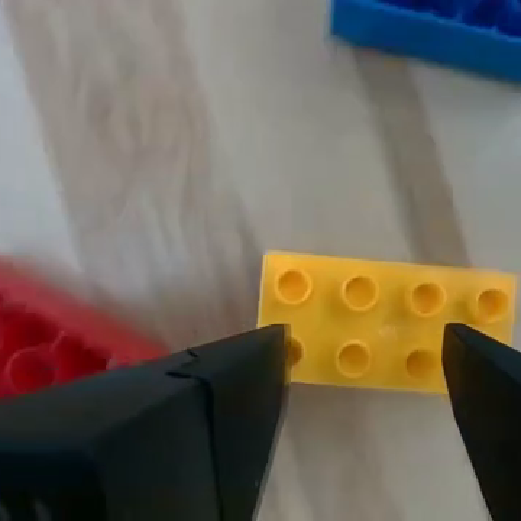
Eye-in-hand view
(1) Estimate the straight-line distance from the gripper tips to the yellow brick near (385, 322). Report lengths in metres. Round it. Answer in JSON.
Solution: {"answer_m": 0.01}
